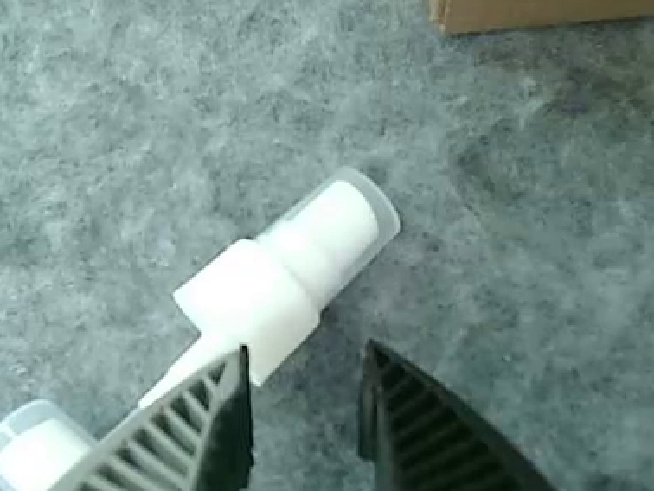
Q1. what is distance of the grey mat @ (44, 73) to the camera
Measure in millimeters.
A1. Roughly 167 mm.

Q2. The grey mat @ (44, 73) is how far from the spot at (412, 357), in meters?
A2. Straight line: 0.097 m.

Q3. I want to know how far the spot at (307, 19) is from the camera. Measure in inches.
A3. It's 6.4 in away.

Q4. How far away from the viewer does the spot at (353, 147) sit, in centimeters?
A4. 15.7 cm.

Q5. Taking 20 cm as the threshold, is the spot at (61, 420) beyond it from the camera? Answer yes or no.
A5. no

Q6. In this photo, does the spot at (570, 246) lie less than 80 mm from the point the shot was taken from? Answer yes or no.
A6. no

